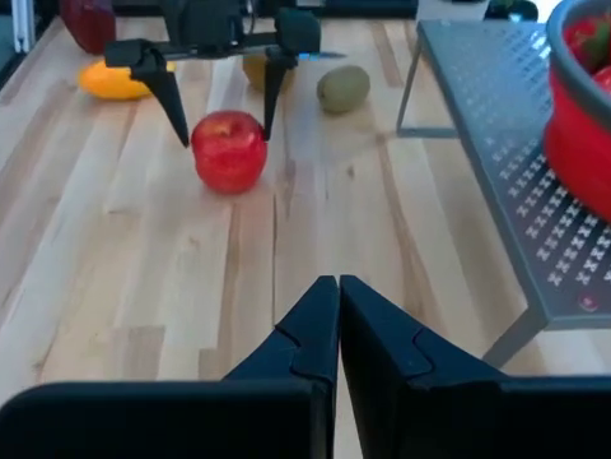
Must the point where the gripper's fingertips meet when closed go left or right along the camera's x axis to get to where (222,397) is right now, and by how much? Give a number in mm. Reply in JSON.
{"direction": "left", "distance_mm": 18}

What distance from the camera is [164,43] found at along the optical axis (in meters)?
0.36

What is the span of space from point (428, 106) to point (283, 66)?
250 mm

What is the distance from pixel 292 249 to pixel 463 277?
0.16m

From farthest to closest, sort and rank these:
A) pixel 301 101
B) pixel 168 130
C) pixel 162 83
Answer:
pixel 301 101 > pixel 168 130 > pixel 162 83

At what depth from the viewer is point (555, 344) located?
338mm

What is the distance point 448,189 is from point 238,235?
0.23 metres

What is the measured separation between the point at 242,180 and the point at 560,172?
0.27m

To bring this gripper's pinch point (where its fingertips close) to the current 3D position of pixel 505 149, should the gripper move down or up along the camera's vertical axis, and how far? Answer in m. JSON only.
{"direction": "up", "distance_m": 0.073}

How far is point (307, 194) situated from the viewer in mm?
436

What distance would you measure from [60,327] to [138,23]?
20.37 inches

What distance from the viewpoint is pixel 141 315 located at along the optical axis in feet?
1.14

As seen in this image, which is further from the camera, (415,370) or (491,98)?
(491,98)

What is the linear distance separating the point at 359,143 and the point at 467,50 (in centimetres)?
15.8

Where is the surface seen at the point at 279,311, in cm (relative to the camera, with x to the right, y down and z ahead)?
(-2.2, 6.9, 35.2)

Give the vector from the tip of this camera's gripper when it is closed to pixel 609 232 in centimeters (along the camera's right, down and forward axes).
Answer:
(16.6, -1.6, 13.0)

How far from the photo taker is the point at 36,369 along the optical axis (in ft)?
1.04

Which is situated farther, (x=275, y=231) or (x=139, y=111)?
(x=139, y=111)

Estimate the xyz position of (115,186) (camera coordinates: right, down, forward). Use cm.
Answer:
(-20.0, -4.5, 43.6)

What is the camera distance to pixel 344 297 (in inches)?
3.59

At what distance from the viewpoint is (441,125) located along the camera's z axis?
512 millimetres

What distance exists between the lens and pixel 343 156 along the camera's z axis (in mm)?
475

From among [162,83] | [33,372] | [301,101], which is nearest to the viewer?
[33,372]

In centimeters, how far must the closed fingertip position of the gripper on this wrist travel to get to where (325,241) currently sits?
29.0

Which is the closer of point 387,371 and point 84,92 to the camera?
point 387,371

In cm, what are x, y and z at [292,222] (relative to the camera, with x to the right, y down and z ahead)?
(-1.3, -0.7, 41.2)

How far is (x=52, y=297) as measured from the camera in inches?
13.95
